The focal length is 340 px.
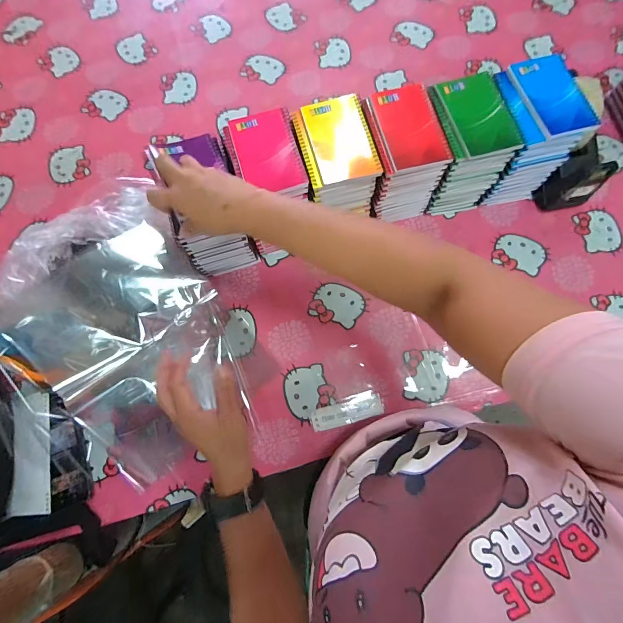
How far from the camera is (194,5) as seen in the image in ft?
2.38

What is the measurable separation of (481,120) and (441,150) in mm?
76

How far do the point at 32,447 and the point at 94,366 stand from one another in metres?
0.13

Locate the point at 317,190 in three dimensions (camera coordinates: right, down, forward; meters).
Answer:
(0.008, -0.162, 0.452)

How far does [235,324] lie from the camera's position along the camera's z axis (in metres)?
0.54

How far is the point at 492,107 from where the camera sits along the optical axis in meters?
0.47

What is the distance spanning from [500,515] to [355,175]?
1.313 ft

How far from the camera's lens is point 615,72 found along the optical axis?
0.65 metres

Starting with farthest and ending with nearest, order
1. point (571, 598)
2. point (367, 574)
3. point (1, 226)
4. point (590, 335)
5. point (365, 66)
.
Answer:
point (365, 66) > point (1, 226) > point (367, 574) > point (590, 335) > point (571, 598)

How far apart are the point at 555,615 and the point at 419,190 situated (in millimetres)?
476

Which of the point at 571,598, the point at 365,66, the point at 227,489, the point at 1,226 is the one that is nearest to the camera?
the point at 571,598

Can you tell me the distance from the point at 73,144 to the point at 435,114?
0.64m

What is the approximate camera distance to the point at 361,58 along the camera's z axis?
2.234 ft

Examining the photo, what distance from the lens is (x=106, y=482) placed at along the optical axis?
48.6 centimetres

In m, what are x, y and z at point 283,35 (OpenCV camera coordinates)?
(-0.058, -0.572, 0.700)

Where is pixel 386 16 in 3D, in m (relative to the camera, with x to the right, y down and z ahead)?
(0.158, -0.620, 0.707)

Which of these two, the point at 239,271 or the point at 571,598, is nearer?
the point at 571,598

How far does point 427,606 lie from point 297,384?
13.20 inches

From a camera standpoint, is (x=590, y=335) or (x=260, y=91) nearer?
(x=590, y=335)

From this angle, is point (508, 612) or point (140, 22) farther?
point (140, 22)

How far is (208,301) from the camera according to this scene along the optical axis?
1.771ft

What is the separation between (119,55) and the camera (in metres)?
0.69

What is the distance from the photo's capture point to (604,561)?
16.1 centimetres
